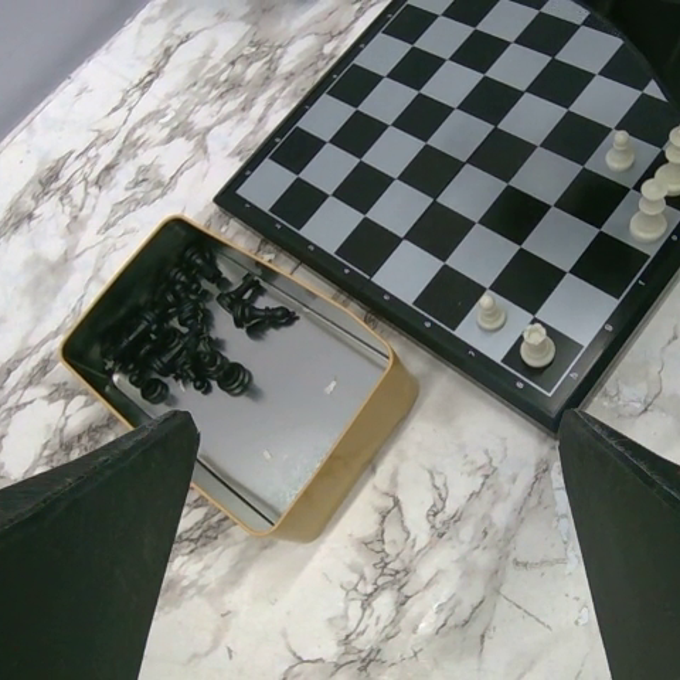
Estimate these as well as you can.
(1) How far would the fingers have to move in a straight line to touch the board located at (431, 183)? Tell me briefly.
Solution: The fingertips are 265 mm from the board.
